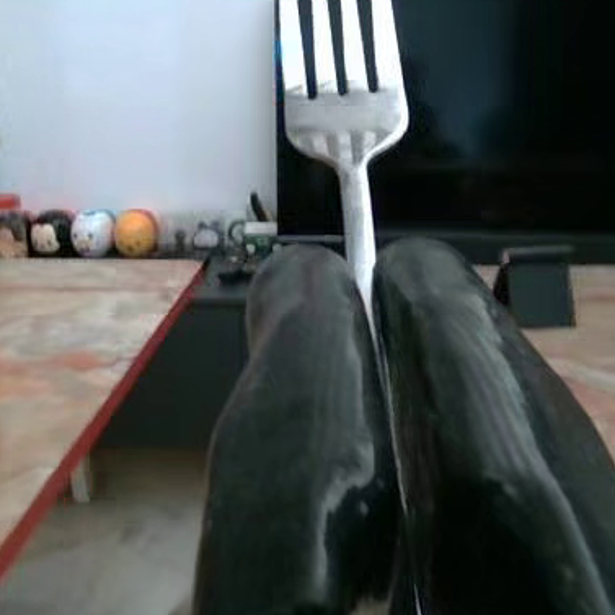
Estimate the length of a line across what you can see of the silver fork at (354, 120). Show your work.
Actual size ≈ 2.3 cm
Edges: (286, 125), (407, 117)
Size in pixels = √((407 - 286)² + (125 - 117)²) = 121 px
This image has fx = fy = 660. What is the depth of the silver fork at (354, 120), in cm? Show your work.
Depth = focal length · actual size / size in pixels = 660 · 2.3 / 121 = 12.5 cm
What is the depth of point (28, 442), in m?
0.47
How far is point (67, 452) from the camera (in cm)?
45.7
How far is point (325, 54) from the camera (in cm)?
13.4
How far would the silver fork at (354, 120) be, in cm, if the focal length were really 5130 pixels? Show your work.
Depth = focal length · actual size / size in pixels = 5130 · 2.3 / 121 = 97.5 cm
